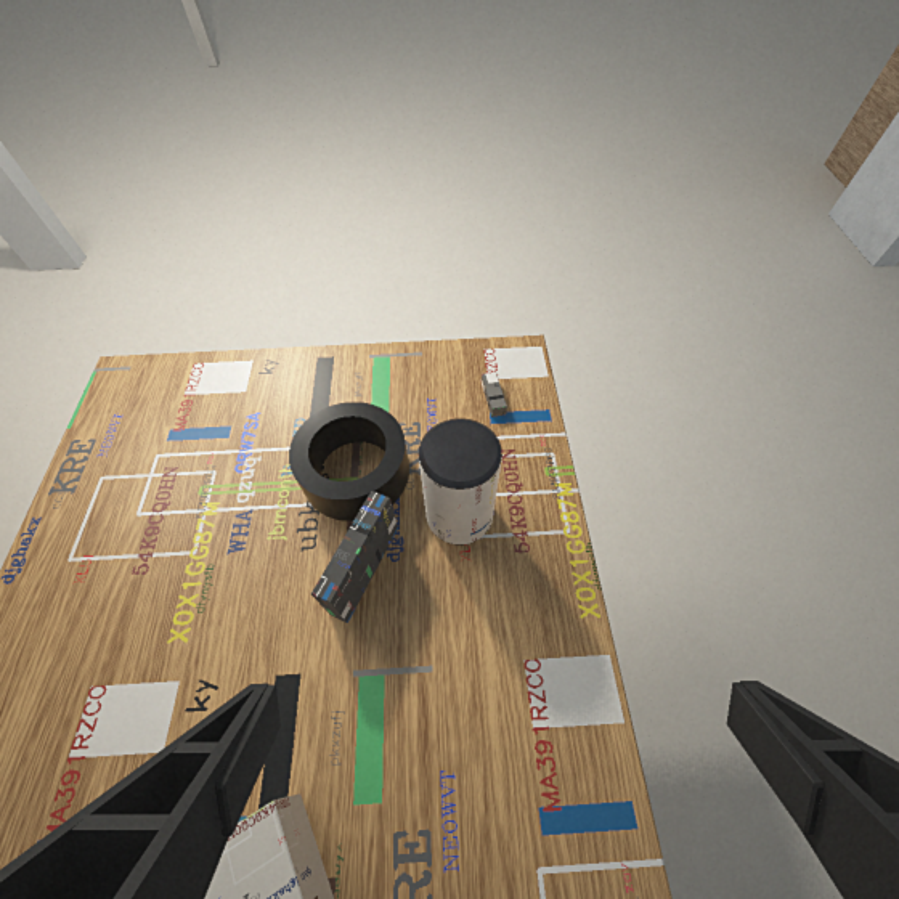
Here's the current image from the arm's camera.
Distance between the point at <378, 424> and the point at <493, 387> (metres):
0.146
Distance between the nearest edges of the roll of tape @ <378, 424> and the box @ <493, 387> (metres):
0.106
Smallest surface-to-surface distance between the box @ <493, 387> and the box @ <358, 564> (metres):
0.167
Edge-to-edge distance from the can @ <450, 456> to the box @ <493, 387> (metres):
0.093
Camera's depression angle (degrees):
57
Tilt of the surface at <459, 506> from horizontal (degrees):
90
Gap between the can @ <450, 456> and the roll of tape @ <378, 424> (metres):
0.030
